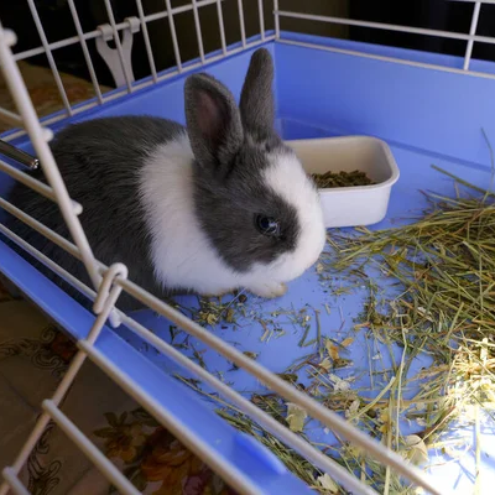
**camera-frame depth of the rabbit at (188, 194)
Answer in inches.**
15.5 inches.

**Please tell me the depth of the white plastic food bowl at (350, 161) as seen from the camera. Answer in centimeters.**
54.3 centimeters.

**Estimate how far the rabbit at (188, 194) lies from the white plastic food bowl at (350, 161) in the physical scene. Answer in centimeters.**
19.8 centimeters.

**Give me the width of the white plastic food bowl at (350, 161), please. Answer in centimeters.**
8.4 centimeters.

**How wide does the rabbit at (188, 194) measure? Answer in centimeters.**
13.1 centimeters.

